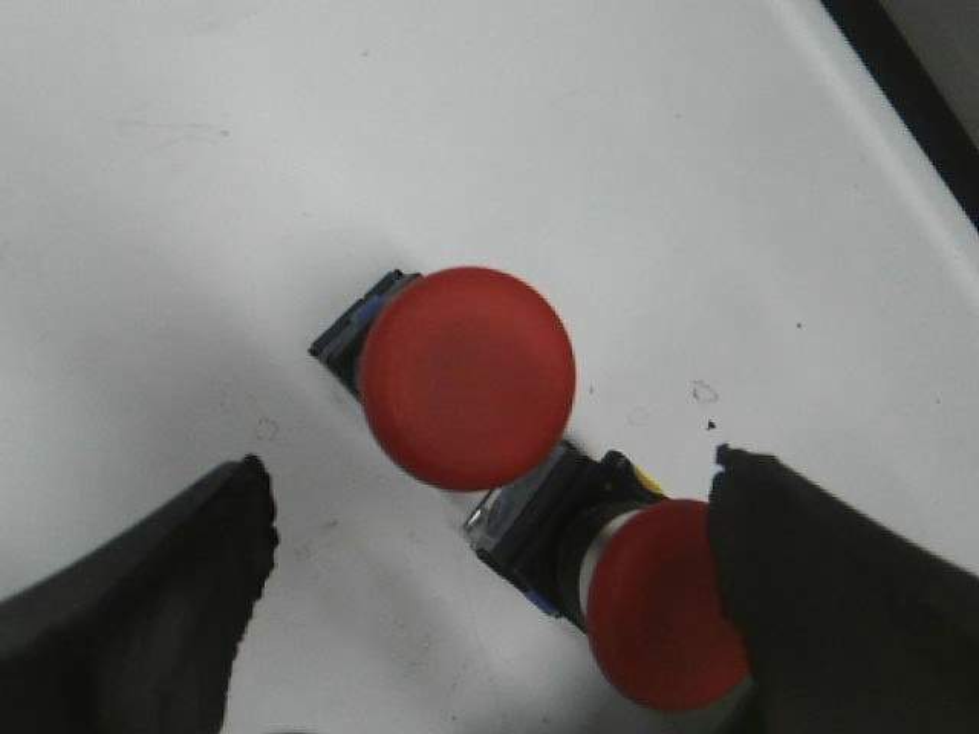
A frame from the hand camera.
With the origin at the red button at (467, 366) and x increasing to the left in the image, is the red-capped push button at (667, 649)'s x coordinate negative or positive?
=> Negative.
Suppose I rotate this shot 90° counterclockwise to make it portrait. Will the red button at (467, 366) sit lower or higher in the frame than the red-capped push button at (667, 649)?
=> Lower.
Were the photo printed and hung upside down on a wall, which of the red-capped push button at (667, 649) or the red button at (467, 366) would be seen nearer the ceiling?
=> The red-capped push button.
